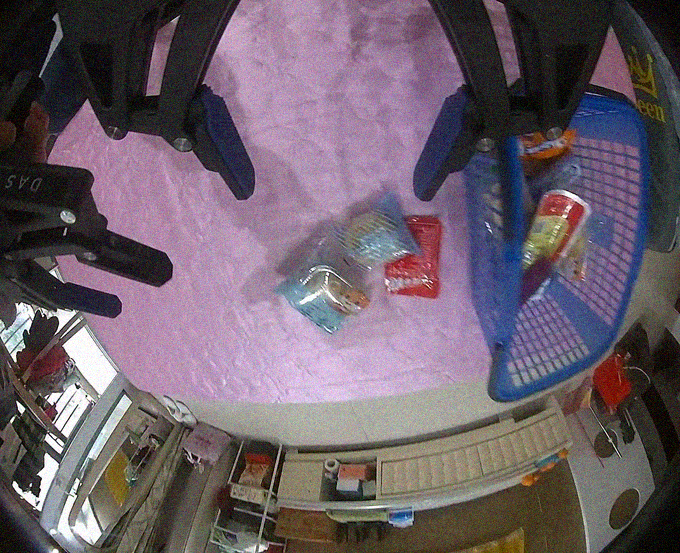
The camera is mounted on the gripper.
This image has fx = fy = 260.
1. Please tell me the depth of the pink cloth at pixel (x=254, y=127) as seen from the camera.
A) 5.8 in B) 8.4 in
B
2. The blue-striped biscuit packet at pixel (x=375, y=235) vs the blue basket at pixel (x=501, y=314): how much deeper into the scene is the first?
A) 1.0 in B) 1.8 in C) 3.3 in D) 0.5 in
C
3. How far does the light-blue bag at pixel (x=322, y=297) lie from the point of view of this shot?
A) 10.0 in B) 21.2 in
A
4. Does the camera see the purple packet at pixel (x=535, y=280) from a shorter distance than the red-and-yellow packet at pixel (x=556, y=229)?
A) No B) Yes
A
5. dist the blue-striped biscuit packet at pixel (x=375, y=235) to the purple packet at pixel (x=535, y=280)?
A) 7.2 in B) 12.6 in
A
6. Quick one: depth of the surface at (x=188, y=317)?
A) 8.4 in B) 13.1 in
B
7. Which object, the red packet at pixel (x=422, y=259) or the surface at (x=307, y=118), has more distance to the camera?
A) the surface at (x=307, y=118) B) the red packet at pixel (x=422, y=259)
B
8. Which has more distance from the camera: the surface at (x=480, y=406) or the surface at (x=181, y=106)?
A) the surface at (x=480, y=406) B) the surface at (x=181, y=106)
A
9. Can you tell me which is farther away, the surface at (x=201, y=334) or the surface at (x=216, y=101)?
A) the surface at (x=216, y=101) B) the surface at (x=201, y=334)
B
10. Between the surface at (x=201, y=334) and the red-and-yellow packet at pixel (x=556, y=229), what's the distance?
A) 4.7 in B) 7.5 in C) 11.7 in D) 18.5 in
D
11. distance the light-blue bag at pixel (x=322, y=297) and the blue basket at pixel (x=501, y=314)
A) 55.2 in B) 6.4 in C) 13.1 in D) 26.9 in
B
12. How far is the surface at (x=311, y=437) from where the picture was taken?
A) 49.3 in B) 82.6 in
A
